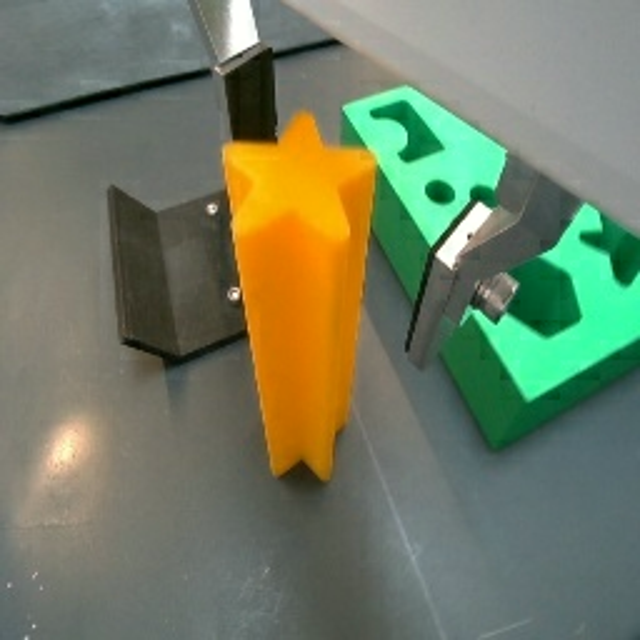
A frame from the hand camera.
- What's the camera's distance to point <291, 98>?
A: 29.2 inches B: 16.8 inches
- B
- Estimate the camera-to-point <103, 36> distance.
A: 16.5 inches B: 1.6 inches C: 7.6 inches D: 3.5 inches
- A
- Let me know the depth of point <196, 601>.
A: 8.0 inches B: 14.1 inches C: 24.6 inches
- A
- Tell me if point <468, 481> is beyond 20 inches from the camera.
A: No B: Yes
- A
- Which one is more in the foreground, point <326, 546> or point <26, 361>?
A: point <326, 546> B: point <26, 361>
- A
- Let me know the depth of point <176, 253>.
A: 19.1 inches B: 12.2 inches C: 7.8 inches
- B
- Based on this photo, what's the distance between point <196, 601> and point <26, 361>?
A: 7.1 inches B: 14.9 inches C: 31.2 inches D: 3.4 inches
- A
